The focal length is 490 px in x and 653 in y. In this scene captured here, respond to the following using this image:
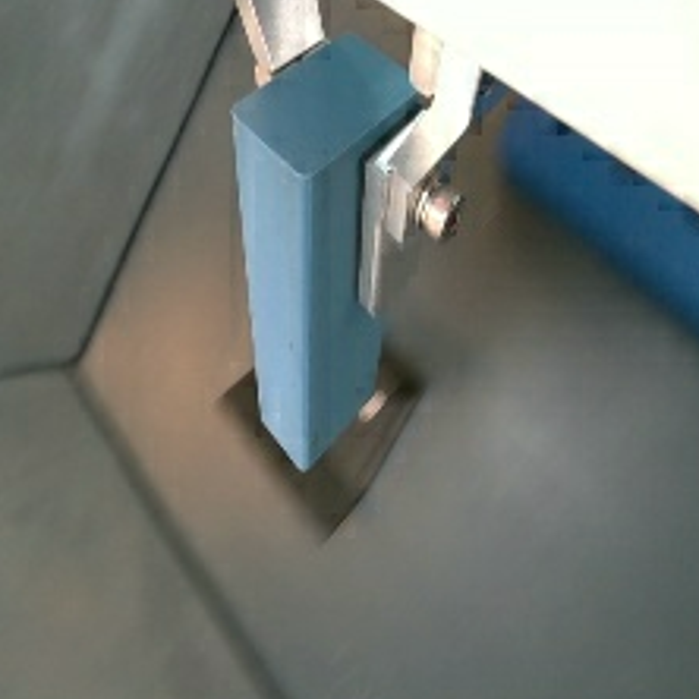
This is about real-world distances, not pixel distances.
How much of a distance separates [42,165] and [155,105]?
112mm

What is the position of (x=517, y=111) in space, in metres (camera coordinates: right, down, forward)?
(0.101, -0.108, 0.298)

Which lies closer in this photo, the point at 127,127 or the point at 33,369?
the point at 127,127

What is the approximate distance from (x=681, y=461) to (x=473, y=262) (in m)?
0.155

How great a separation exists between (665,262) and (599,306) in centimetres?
5.8

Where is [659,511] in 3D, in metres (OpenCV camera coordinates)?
(0.188, 0.074, 0.308)

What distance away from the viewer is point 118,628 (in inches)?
15.59

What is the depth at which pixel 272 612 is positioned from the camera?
0.405 metres

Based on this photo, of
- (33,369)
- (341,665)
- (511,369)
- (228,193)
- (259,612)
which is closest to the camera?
(511,369)

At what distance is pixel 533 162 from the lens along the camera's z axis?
0.294 m

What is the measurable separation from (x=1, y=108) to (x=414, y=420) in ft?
1.343

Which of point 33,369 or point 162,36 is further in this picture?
point 33,369

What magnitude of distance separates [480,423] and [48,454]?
1.298ft

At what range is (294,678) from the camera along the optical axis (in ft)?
1.295

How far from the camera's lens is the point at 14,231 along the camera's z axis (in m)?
0.444

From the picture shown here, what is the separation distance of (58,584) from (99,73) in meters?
0.337

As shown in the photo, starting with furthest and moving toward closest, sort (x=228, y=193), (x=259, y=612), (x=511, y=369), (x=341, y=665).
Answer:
(x=228, y=193), (x=259, y=612), (x=341, y=665), (x=511, y=369)

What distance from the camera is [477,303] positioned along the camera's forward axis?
1.156ft

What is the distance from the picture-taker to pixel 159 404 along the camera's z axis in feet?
1.502

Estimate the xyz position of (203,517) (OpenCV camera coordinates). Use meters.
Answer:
(-0.131, 0.113, 0.434)

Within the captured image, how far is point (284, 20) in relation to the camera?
0.127 meters

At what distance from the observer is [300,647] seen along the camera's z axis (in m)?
0.394

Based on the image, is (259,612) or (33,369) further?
(33,369)
